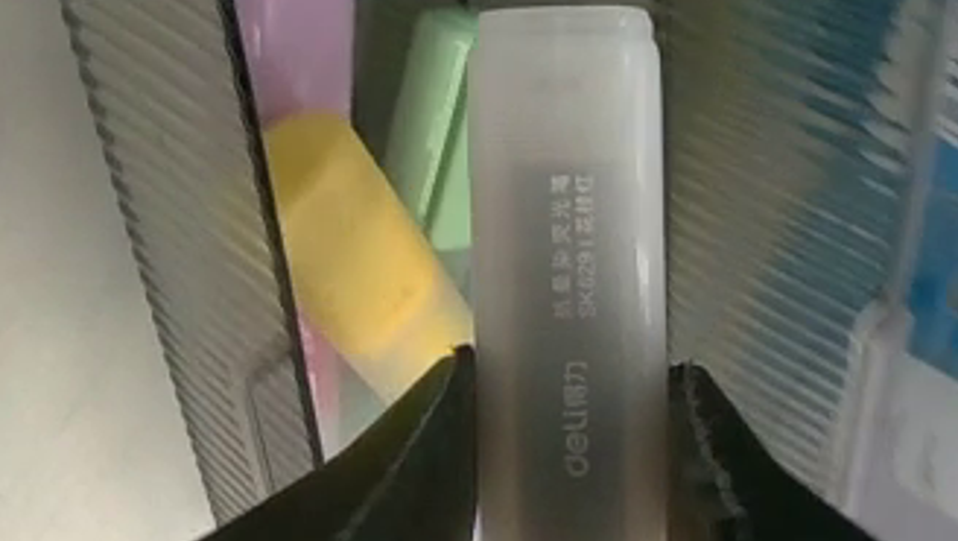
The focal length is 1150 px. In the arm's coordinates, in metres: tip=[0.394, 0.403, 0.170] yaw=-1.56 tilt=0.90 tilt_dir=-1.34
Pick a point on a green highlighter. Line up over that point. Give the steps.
Green highlighter: pixel (427, 150)
Going straight down, the gripper lands at: (334, 232)
Gap right in the image ≈ 0.036 m
Gap up in the image ≈ -0.013 m (measured parallel to the ground, though from here the point appears above the landing spot)
Image right, in the arm's axes = (cos(yaw), sin(yaw)) = (cos(-1.56), sin(-1.56)) = (0.011, -1.000)
Image up, in the arm's axes = (-sin(yaw), cos(yaw)) = (1.000, 0.011)
Move = gap right * image right + gap up * image up = 0.036 * (0.011, -1.000) + (-0.013) * (1.000, 0.011) = (-0.013, -0.036) m
Target = tip + move = (0.394, 0.403) + (-0.013, -0.036) = (0.381, 0.367) m
Length of the move = sqrt((-0.013)^2 + (-0.036)^2) = 0.038 m
Lined up already (within 0.02 m)? 0.038 >= 0.02, so no
